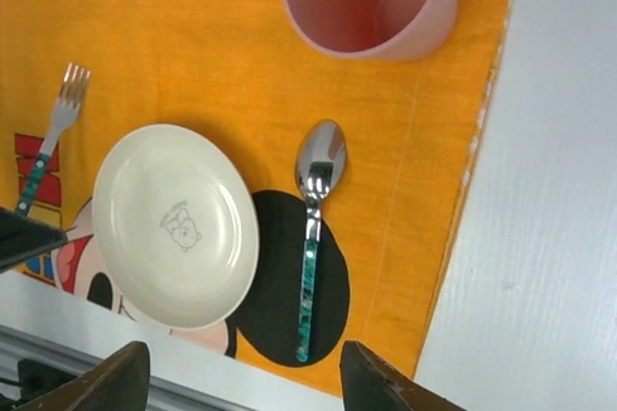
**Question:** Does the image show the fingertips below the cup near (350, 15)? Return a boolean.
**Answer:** true

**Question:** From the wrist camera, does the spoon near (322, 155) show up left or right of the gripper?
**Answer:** right

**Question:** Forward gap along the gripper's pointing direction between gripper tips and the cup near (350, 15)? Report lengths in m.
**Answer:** 0.268 m

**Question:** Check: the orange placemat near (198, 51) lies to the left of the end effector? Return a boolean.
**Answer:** true

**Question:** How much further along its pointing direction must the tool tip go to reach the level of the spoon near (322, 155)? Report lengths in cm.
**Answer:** 25.5 cm

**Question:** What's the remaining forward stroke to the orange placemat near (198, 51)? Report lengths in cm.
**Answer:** 35.5 cm

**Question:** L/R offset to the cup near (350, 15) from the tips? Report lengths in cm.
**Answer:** right by 6.8 cm

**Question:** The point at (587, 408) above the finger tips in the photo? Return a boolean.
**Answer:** false

